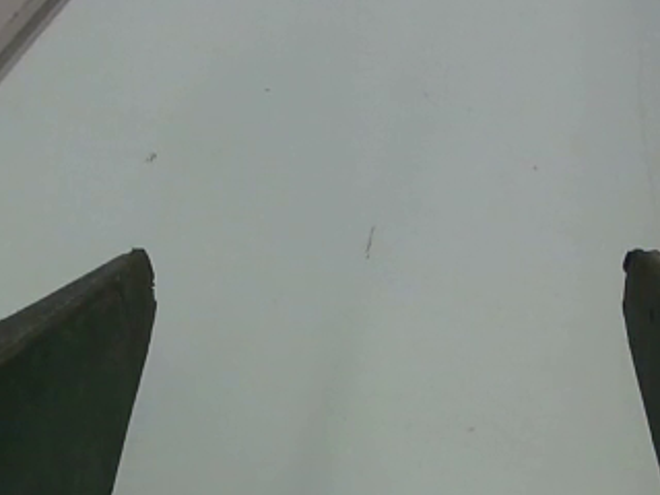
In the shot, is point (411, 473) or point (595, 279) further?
point (595, 279)

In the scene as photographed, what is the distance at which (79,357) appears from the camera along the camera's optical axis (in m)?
0.121

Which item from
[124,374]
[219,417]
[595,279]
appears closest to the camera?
[124,374]

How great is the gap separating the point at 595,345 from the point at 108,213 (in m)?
0.289

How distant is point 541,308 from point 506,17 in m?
0.281

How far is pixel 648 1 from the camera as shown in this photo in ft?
2.296

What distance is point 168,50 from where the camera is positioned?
1.783 ft

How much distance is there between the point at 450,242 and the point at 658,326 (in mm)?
366

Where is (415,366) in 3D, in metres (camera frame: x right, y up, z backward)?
(0.047, -0.063, -0.439)

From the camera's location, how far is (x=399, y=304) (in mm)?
461

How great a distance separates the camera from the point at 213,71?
21.33 inches

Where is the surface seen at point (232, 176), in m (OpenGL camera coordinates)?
(-0.058, 0.044, -0.492)

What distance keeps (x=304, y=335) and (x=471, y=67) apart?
0.892ft

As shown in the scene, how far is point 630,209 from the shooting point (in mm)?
543

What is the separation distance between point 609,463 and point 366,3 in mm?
380

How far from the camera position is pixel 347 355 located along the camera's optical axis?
435mm

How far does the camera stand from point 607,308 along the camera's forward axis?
48.9cm

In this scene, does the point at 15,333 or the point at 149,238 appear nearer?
the point at 15,333

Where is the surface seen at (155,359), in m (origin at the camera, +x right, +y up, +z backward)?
(-0.085, -0.055, -0.413)

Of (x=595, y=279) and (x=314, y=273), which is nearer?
(x=314, y=273)

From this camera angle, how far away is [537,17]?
65.3 centimetres

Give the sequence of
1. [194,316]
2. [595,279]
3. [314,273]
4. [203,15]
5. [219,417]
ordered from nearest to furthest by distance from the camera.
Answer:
[219,417]
[194,316]
[314,273]
[595,279]
[203,15]

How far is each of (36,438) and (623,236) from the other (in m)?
0.482
